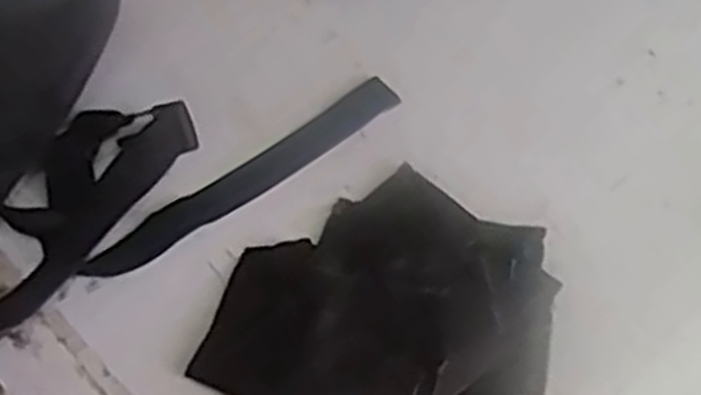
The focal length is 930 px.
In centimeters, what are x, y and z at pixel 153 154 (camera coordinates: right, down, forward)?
(-10.7, -2.4, 52.1)

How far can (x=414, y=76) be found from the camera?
0.557 meters

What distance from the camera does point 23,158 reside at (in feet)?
1.677

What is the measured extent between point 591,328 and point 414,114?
161 millimetres

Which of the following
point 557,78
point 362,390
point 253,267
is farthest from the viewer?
point 557,78

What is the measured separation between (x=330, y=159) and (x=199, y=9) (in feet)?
0.489

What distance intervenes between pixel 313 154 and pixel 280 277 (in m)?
0.082

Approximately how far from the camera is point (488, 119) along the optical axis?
0.534 meters

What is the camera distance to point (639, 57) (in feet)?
1.815

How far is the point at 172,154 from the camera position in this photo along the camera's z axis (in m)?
0.526

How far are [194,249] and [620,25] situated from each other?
0.293 metres

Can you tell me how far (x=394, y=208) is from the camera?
498 mm

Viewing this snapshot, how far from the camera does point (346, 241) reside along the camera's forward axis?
0.495 metres

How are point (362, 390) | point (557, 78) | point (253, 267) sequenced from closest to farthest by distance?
point (362, 390)
point (253, 267)
point (557, 78)

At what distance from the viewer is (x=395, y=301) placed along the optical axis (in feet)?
1.531

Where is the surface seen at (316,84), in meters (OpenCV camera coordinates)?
(-0.021, -0.069, 0.563)

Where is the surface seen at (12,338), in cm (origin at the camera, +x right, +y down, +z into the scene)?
(-16.7, 6.9, 48.7)

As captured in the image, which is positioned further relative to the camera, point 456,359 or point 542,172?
point 542,172

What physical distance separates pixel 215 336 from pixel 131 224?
8.3cm

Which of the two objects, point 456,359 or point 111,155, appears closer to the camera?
point 456,359

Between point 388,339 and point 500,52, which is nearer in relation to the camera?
point 388,339

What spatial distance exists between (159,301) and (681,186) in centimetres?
28.8

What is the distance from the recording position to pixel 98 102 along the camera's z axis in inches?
21.85
